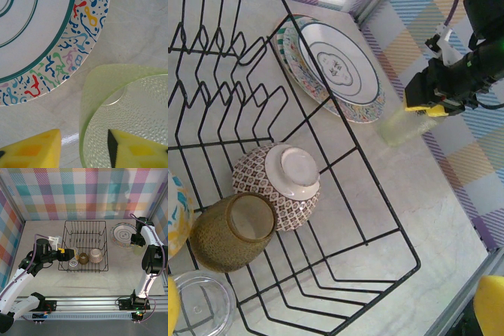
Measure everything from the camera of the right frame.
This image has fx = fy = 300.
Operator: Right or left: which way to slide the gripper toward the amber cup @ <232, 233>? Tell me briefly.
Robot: Relative to my fingers, the amber cup @ <232, 233> is on my left.
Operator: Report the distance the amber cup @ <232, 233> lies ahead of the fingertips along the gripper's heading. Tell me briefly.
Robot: The approach depth from the fingertips to the amber cup @ <232, 233> is about 137 mm.
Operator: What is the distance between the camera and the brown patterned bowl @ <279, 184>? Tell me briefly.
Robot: The distance between the lens and the brown patterned bowl @ <279, 184> is 328 mm.
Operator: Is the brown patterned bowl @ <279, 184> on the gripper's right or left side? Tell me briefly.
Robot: The brown patterned bowl @ <279, 184> is positioned to the gripper's left.
